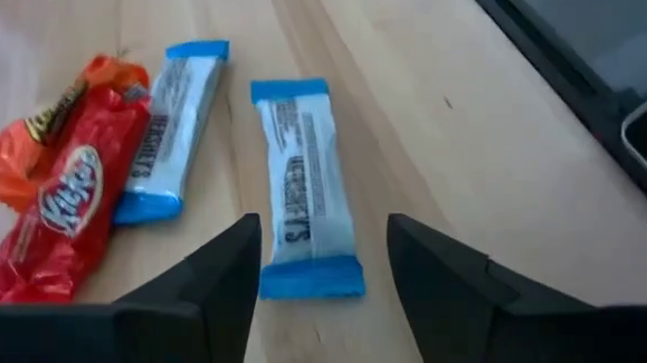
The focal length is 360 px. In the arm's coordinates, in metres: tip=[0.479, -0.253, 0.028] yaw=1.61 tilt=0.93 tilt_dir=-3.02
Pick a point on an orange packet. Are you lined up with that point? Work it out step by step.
Orange packet: at (10, 163)
Spot straight below the gripper: (326, 237)
Error right in the picture ≈ -0.123 m
Error up in the picture ≈ 0.034 m
Picture right, in the arm's axes = (cos(yaw), sin(yaw)) = (cos(1.61), sin(1.61)) = (-0.039, 0.999)
Picture up, in the arm's axes = (-sin(yaw), cos(yaw)) = (-0.999, -0.039)
Move = error right * picture right + error up * picture up = -0.123 * (-0.039, 0.999) + 0.034 * (-0.999, -0.039) = (-0.029, -0.124) m
Goal = tip + move = (0.479, -0.253) + (-0.029, -0.124) = (0.450, -0.377) m
Length of the move = sqrt((-0.029)^2 + (-0.124)^2) = 0.127 m
Lined up (within 0.02 m)? 0.127 >= 0.02, so no
